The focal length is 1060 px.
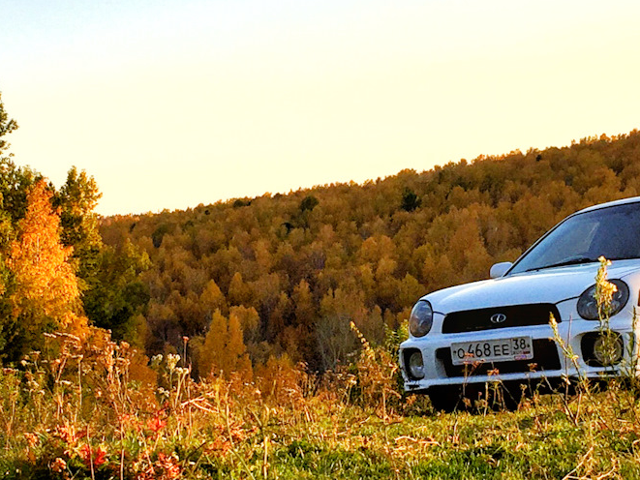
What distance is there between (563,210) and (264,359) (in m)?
9.81

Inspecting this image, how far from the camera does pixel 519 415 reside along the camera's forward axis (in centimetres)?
675

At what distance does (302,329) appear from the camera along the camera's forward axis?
2795 cm

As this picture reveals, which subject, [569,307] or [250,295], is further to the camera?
[250,295]

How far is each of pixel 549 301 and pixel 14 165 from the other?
32914 millimetres

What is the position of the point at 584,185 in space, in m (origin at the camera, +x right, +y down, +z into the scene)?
(8.64, -1.81, 34.72)

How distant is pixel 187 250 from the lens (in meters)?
40.7

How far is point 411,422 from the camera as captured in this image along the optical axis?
6815mm

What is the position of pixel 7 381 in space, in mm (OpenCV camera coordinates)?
(-3959, 1786, 13523)

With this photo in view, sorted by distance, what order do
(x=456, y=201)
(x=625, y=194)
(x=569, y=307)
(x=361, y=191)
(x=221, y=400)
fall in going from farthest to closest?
1. (x=361, y=191)
2. (x=456, y=201)
3. (x=625, y=194)
4. (x=569, y=307)
5. (x=221, y=400)

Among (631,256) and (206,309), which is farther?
(206,309)

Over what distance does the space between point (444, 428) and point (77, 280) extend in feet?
105

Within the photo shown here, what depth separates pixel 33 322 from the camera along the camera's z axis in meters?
33.7

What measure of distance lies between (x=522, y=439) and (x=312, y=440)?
1153mm

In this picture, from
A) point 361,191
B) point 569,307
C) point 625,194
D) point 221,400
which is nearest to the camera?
point 221,400

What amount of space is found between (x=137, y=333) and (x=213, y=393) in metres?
29.7

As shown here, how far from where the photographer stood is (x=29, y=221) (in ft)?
122

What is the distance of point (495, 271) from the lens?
851 centimetres

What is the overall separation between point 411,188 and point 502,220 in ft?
37.1

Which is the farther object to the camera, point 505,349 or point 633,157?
point 633,157

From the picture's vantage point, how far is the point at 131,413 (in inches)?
239

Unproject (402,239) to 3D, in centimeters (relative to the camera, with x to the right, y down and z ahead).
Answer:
(246, -3, 3177)

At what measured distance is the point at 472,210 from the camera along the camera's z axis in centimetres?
3121
